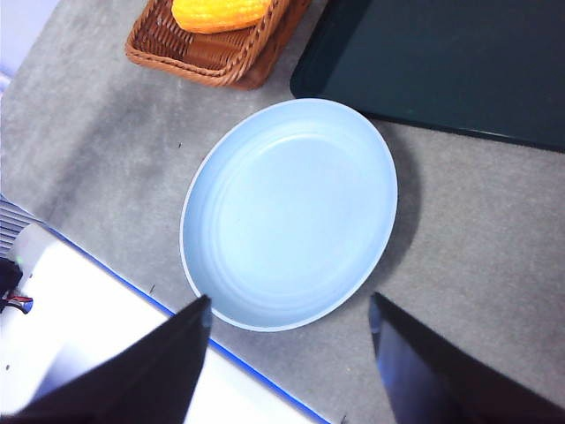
Quick check: how far is the surface at 409,80 from the surface at 108,329, in inches? Round it.
=> 14 inches.
Tell me the distance between the camera and the surface at 409,80. [inches] Round it.
=> 13 inches.
Depth estimate for the surface at 108,329, please. [inches] Round it.
=> 16 inches.
How far does the surface at 498,142 lie from the point of view of this shot, in inches? Round it.
=> 11 inches.
Can you tell how far the surface at 166,140 is from the camera, in inches? Round it.
=> 18 inches.
So which is further, the surface at 199,24 or the surface at 258,283?
=> The surface at 199,24.
Compute the depth of the surface at 275,79 in camera coordinates. [inches] Round it.
=> 16 inches.
If I drew a straight line from the surface at 258,283 to the surface at 275,79, how long would it be, in inches? Round it.
=> 8 inches.
